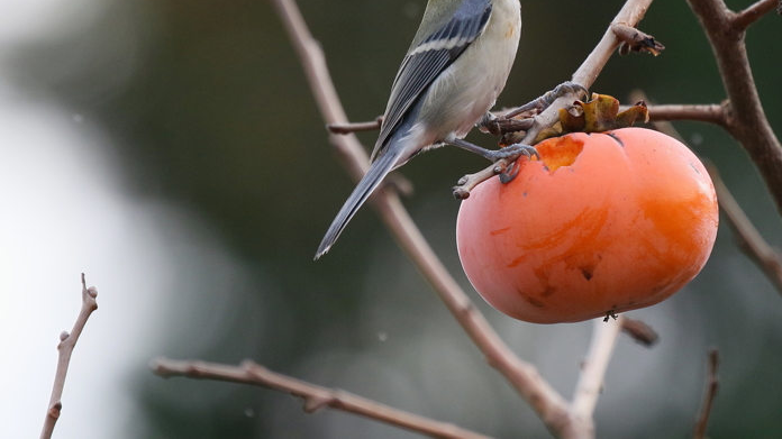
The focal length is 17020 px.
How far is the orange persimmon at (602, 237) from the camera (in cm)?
504.6
